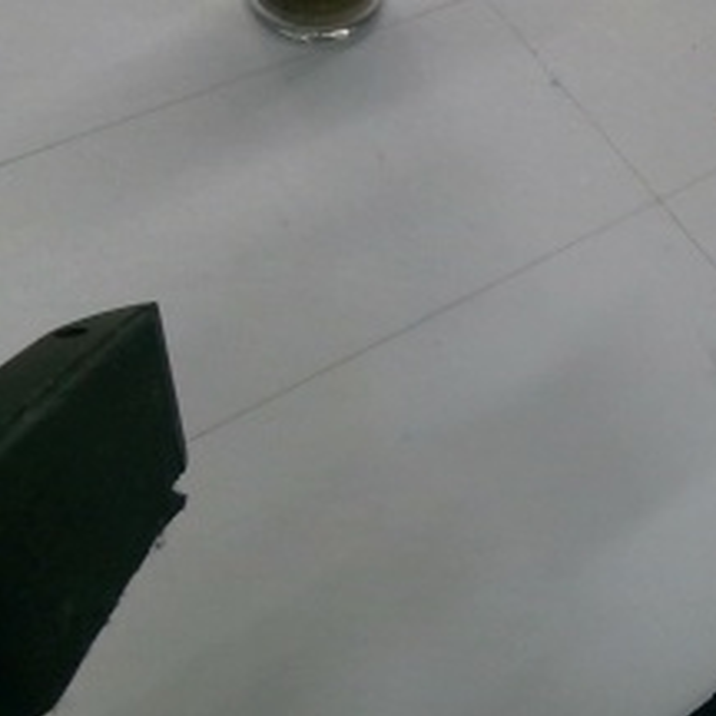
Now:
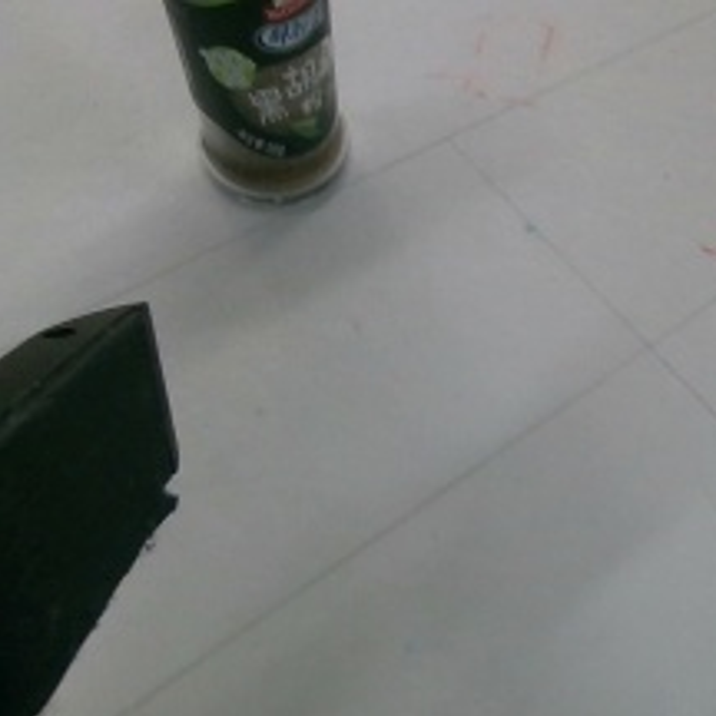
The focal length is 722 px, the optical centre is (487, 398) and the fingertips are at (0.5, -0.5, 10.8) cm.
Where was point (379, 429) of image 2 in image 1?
[394, 248]
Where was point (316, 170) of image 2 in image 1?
[353, 8]
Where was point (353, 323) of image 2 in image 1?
[377, 152]
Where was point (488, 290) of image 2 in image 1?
[509, 134]
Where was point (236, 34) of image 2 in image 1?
out of view
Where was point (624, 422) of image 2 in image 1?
[627, 264]
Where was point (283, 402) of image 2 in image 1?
[306, 217]
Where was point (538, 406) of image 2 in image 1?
[546, 242]
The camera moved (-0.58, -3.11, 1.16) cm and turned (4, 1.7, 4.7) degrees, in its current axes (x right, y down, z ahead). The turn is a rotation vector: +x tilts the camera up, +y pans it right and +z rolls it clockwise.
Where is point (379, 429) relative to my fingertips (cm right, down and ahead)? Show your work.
In image 1: (394, 248)
Lens distortion: small
Corrected for the turn = (394, 248) rotated by (-4, -1.7, -4.7) degrees = (363, 308)
Shift in y = 308 - 429 = -121 px
Pixels from centre = 308 - 398 = -90 px
Depth = (focal length * move down - pixels from centre * move ahead) / shift = (722 * (-3.11) - (-90) * 1.16) / (-121) = (-2245.42 - (-104.4)) / (-121) = -2141.02 / (-121) = 17.7 cm
Right of the camera = (x - centre x) * depth / focal length = (379 - 487) * 17.7 / 722 = -2.6 cm
Down from the camera = (y - centre y) * depth / focal length = (429 - 398) * 17.7 / 722 = 0.8 cm
From the fingertips = (right, down, depth) - fingertips = (-2.6, 0.8, 17.7) - (0.5, -0.5, 10.8) = (-3.1, 1.3, 6.9) cm
Between the fingers? no
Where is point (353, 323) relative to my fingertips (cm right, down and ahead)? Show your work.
In image 1: (377, 152)
Lens distortion: small
Corrected for the turn = (377, 152) rotated by (-4, -1.7, -4.7) degrees = (340, 216)
Shift in y = 216 - 323 = -107 px
Pixels from centre = 216 - 398 = -182 px
Depth = (focal length * move down - pixels from centre * move ahead) / shift = (722 * (-3.11) - (-182) * 1.16) / (-107) = (-2245.42 - (-211.12)) / (-107) = -2034.3 / (-107) = 19.0 cm
Right of the camera = (x - centre x) * depth / focal length = (353 - 487) * 19.0 / 722 = -3.5 cm
Down from the camera = (y - centre y) * depth / focal length = (323 - 398) * 19.0 / 722 = -2.0 cm
From the fingertips = (right, down, depth) - fingertips = (-3.5, -2.0, 19.0) - (0.5, -0.5, 10.8) = (-4.0, -1.5, 8.2) cm
Between the fingers? no
